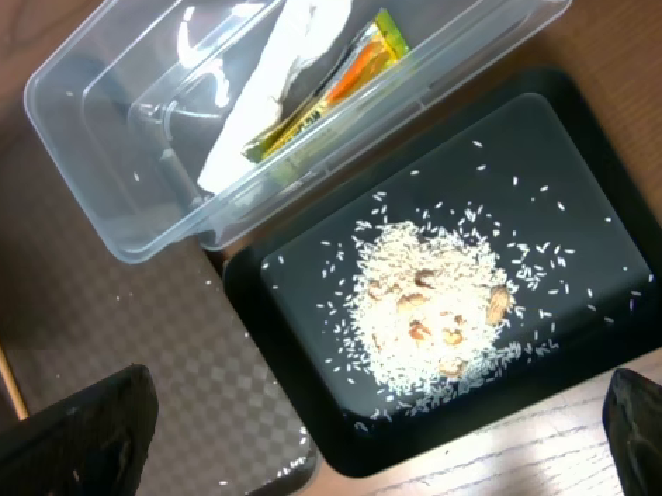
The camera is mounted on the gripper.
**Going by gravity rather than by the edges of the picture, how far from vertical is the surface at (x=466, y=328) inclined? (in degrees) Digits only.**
89

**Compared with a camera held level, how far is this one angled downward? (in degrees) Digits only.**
69

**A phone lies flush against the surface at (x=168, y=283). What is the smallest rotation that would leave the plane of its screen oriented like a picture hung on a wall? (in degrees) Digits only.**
90

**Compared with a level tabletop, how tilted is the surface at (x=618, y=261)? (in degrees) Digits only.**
1

